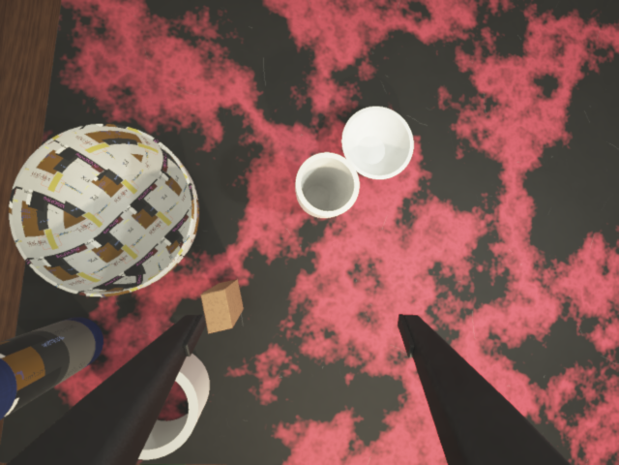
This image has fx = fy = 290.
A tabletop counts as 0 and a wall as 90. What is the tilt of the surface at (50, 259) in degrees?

79

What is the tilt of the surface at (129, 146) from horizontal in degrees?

65

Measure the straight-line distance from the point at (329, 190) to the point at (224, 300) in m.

0.184

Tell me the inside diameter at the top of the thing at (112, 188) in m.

0.162

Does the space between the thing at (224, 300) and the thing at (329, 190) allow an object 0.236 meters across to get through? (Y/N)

N

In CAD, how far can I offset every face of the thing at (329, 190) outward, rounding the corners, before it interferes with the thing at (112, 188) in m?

0.102

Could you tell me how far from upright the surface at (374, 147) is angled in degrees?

90

